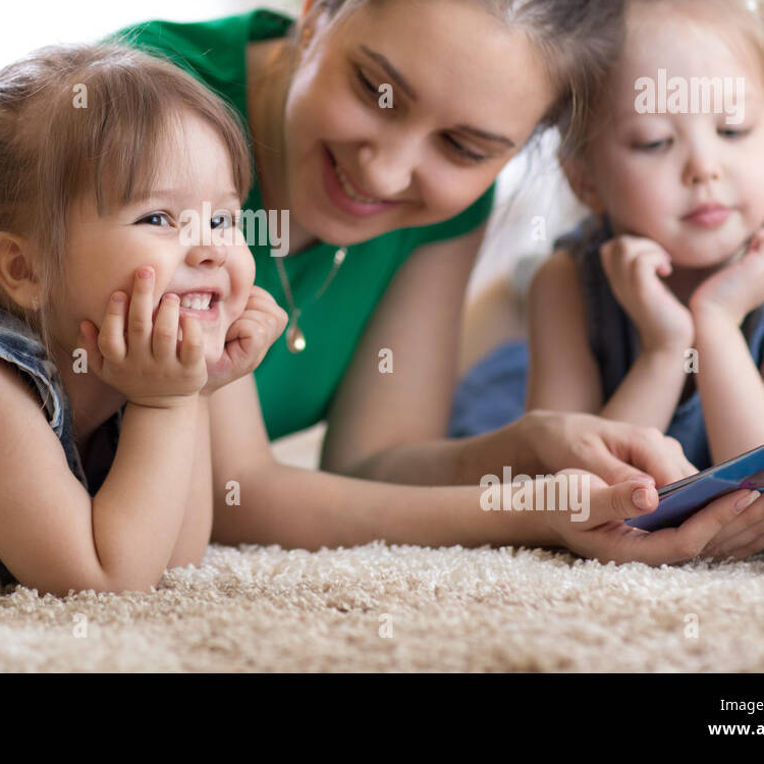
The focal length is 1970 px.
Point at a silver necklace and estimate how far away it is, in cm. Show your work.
Position in the image: (294, 311)
Endpoints: (286, 346), (339, 248)
Size in the image = sqrt((339 - 286)**2 + (346 - 248)**2) = 111 px
True size ~ 7.2 cm
Distance = focal length * true size / size in the image = 1970 * 7.2 / 111 = 127.8 cm
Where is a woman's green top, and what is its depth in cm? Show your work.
Position in the image: (306, 270)
Endpoints: (115, 37), (370, 313)
Size in the image = sqrt((370 - 115)**2 + (313 - 37)**2) = 376 px
True size ~ 24.4 cm
Distance = focal length * true size / size in the image = 1970 * 24.4 / 376 = 127.8 cm
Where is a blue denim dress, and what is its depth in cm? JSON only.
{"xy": [622, 346], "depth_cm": 122.7}
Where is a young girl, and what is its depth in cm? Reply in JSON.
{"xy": [690, 239], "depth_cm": 116.5}
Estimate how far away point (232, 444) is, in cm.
112.2
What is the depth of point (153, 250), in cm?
98.9
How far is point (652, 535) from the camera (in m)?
1.02
